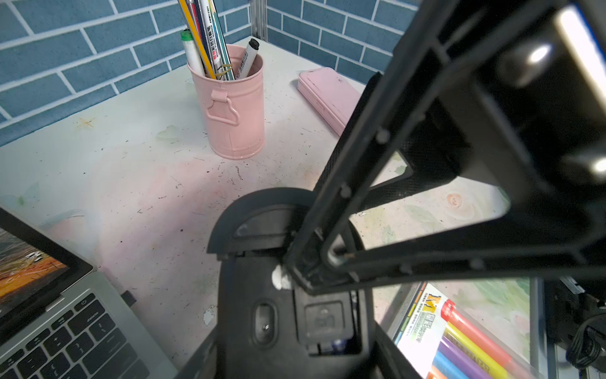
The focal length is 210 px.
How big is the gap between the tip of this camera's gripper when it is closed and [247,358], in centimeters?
4.0

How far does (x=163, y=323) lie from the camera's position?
20.9 cm

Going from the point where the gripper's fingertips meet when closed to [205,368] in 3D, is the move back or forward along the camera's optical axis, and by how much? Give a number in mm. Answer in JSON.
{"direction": "back", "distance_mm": 33}

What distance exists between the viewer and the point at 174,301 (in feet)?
0.724

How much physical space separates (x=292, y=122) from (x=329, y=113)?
70mm

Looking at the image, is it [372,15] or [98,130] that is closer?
[98,130]

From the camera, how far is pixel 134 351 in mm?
193

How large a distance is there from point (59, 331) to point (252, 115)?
0.287 metres

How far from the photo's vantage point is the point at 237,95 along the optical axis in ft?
0.837

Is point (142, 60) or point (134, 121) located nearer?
point (134, 121)

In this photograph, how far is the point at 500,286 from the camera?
0.266 metres

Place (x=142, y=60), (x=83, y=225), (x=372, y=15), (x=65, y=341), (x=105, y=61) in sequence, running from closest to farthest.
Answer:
1. (x=65, y=341)
2. (x=83, y=225)
3. (x=105, y=61)
4. (x=142, y=60)
5. (x=372, y=15)

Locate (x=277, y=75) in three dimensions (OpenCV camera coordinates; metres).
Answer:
(-0.044, -0.272, 0.484)

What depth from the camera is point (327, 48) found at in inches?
22.24

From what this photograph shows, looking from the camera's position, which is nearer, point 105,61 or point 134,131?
point 134,131

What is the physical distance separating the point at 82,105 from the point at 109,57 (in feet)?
0.307

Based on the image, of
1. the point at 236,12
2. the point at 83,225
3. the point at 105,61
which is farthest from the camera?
the point at 236,12

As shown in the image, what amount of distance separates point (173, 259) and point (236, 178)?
0.419 ft

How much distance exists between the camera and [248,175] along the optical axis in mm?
318

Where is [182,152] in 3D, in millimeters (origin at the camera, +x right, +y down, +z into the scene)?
(-177, -74, 330)

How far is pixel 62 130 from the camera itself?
330 mm

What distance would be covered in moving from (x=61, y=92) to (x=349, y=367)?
21.26 inches

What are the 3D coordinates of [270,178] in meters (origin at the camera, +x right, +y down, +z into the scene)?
(-0.038, -0.033, 0.320)

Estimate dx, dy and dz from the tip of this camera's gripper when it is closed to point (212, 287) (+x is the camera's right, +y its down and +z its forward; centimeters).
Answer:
(-9.1, 3.6, 13.7)

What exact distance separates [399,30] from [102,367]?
68.1cm

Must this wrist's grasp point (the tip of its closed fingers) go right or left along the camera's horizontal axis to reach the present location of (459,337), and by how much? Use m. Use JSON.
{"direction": "right", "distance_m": 0.164}

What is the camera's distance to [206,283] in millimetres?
233
